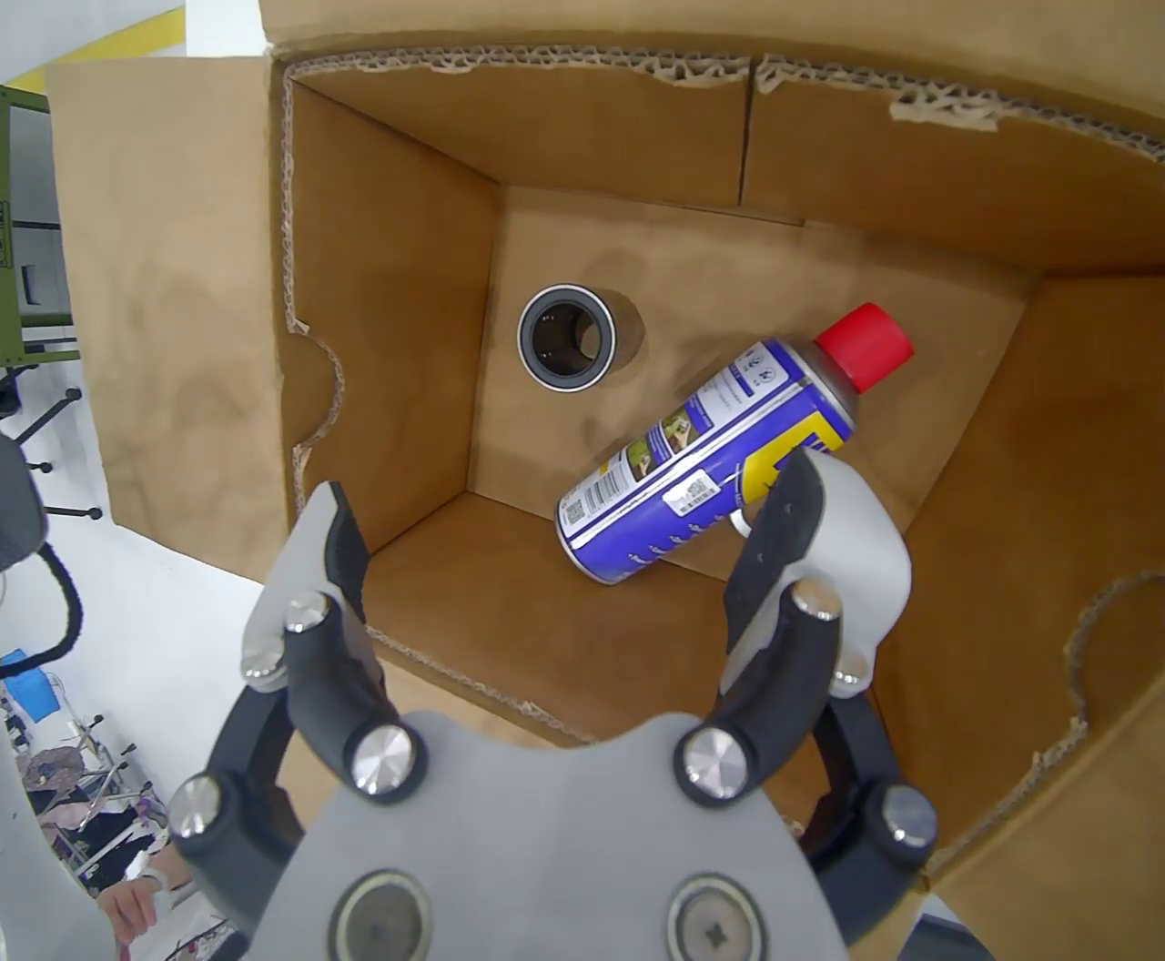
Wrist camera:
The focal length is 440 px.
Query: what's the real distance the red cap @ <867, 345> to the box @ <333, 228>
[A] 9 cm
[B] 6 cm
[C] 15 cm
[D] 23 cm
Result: D
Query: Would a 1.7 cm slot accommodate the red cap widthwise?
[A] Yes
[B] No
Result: B
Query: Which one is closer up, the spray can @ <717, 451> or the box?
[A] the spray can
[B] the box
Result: B
